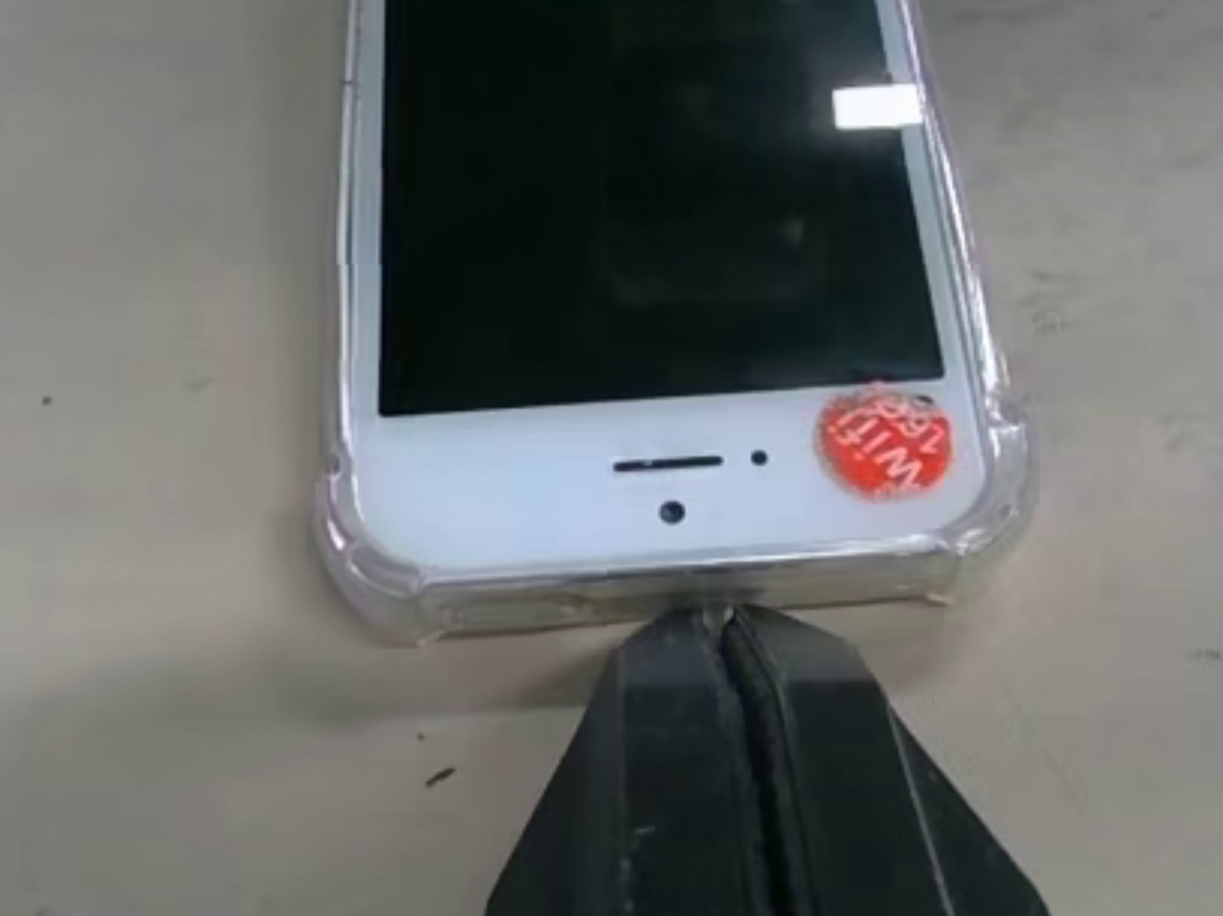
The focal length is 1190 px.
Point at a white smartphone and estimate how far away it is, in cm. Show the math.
Pixel: (671, 346)
Opposite edges: (341, 255), (969, 255)
Size in the image = 969 - 341 = 628 px
Actual size ≈ 5.9 cm
Distance = focal length · actual size / size in the image = 1190 · 5.9 / 628 = 11.2 cm
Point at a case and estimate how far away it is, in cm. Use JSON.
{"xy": [410, 602], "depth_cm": 10.0}
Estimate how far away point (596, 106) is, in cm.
11.6
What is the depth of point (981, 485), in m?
0.101
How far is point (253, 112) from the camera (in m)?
0.126
